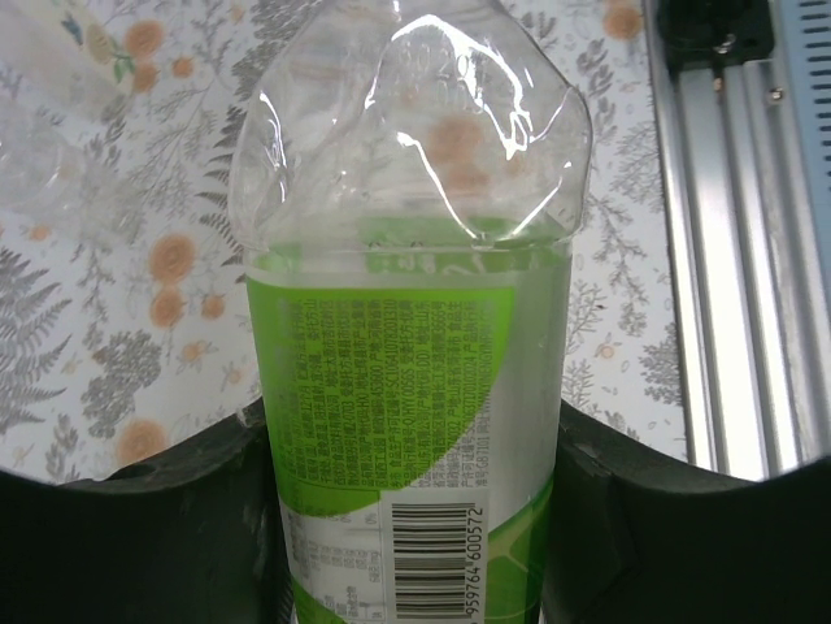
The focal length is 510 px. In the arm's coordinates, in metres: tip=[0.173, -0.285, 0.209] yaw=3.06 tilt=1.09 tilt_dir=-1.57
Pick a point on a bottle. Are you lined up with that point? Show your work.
Bottle: pixel (53, 182)
Where the gripper would land if lowered vertically: (414, 377)
Gap right in the picture ≈ -0.354 m
Gap up in the picture ≈ 0.189 m
Picture right, in the arm's axes = (cos(yaw), sin(yaw)) = (cos(3.06), sin(3.06)) = (-0.997, 0.082)
Picture up, in the arm's axes = (-sin(yaw), cos(yaw)) = (-0.082, -0.997)
Move = gap right × picture right + gap up × picture up = -0.354 × (-0.997, 0.082) + 0.189 × (-0.082, -0.997) = (0.337, -0.217) m
Goal = tip + move = (0.173, -0.285) + (0.337, -0.217) = (0.510, -0.502) m
Length of the move = √(0.337² + (-0.217)²) = 0.401 m
Lined up (within 0.02 m)? 0.401 ≥ 0.02, so no
